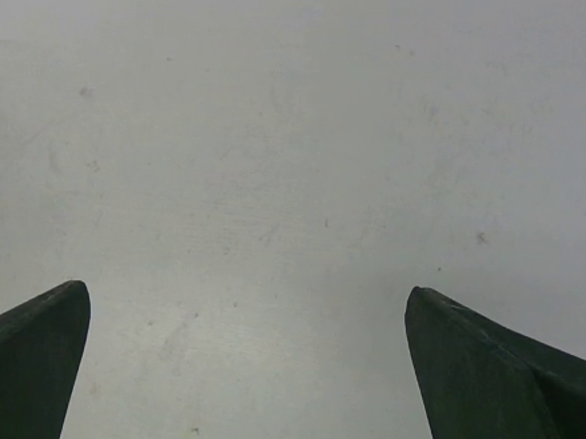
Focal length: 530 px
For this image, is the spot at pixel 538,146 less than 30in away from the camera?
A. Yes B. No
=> A. Yes
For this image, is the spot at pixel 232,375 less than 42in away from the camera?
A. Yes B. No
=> A. Yes
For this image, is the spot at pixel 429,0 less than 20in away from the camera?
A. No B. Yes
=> A. No
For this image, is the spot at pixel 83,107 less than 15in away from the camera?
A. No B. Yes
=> A. No
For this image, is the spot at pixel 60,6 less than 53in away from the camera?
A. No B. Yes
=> B. Yes
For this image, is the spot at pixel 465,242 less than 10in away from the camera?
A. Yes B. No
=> B. No
